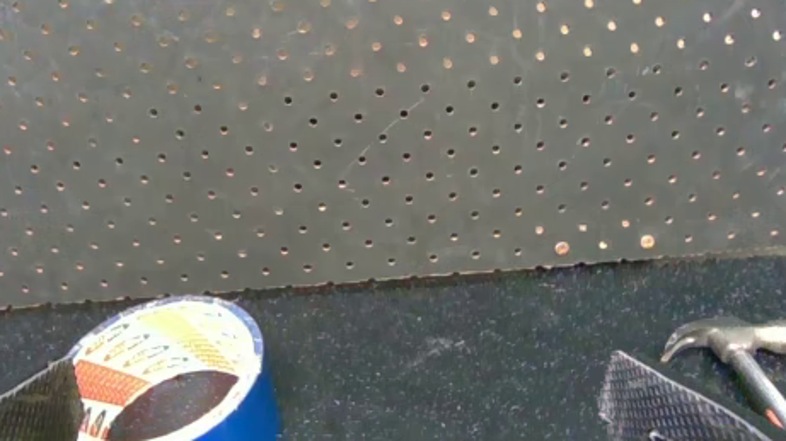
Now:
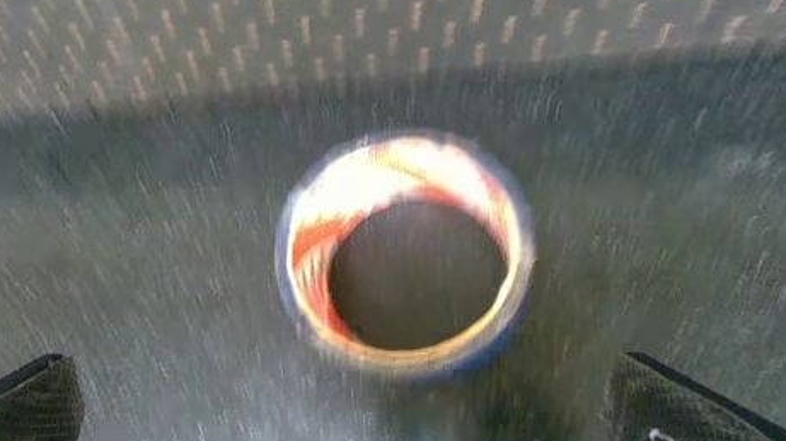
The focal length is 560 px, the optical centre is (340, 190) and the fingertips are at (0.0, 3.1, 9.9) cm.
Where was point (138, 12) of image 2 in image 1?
[8, 229]
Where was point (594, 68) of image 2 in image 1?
[349, 290]
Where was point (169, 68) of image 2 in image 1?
[19, 278]
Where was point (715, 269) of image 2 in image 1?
[423, 419]
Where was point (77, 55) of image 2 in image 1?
out of view
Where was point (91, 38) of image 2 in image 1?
out of view
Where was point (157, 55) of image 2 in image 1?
[12, 266]
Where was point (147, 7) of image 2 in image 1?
[16, 224]
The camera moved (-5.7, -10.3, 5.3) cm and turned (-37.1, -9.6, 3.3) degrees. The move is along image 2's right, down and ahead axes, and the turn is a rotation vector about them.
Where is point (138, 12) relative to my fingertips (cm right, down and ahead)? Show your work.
In image 1: (8, 229)
Lens distortion: small
Corrected for the turn = (8, 229) rotated by (37.1, 9.6, -3.3) degrees = (75, -141)
Shift in y = -141 − 12 = -153 px
Pixels from centre = -141 − 190 = -331 px
Depth = (focal length × move down − pixels from centre × move ahead) / shift = (560 × (-10.3) − (-331) × 5.3) / (-153) = (-5768 − (-1754.3)) / (-153) = -4013.7 / (-153) = 26.2 cm
Right of the camera = (x − centre x) × depth / focal length = (138 − 340) × 26.2 / 560 = -9.5 cm
Down from the camera = (y − centre y) × depth / focal length = (12 − 190) × 26.2 / 560 = -8.3 cm
Offset = (right, down, depth) − fingertips = (-9.5, -8.3, 26.2) − (0.0, 3.1, 9.9) = (-9.5, -11.4, 16.3) cm
Between the fingers? no
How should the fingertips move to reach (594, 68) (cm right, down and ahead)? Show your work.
In image 1: (349, 290)
Lens distortion: small
Corrected for the turn = (349, 290) rotated by (37.1, 9.6, -3.3) degrees = (448, -102)
Shift in y = -102 − 68 = -170 px
Pixels from centre = -102 − 190 = -292 px
Depth = (focal length × move down − pixels from centre × move ahead) / shift = (560 × (-10.3) − (-292) × 5.3) / (-170) = (-5768 − (-1547.6)) / (-170) = -4220.4 / (-170) = 24.8 cm
Right of the camera = (x − centre x) × depth / focal length = (594 − 340) × 24.8 / 560 = 11.2 cm
Down from the camera = (y − centre y) × depth / focal length = (68 − 190) × 24.8 / 560 = -5.4 cm
Offset = (right, down, depth) − fingertips = (11.2, -5.4, 24.8) − (0.0, 3.1, 9.9) = (11.2, -8.5, 14.9) cm
Between the fingers? no
